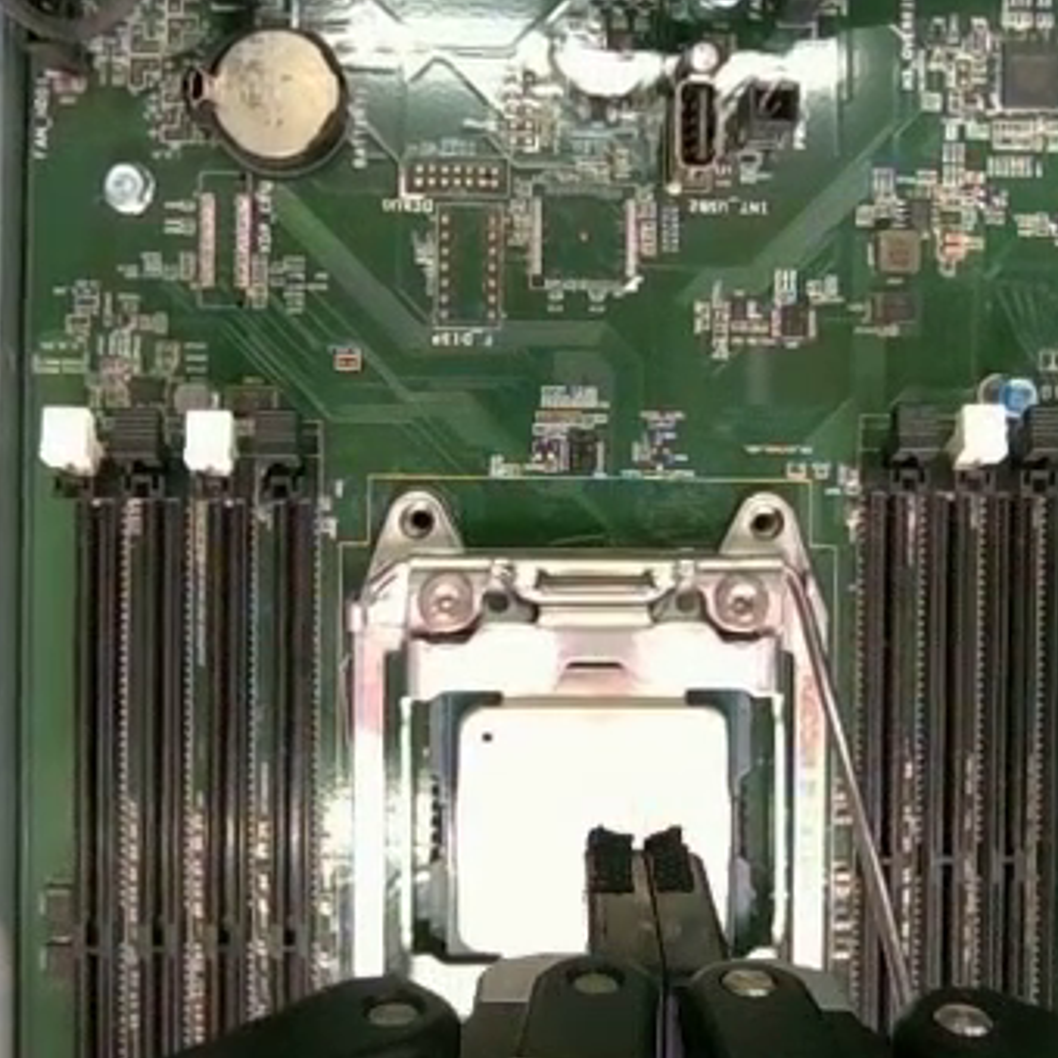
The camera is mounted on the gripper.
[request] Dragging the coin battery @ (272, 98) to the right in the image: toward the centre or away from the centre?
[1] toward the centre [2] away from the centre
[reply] 1
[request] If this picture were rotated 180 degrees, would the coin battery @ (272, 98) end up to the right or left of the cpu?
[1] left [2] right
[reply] 2
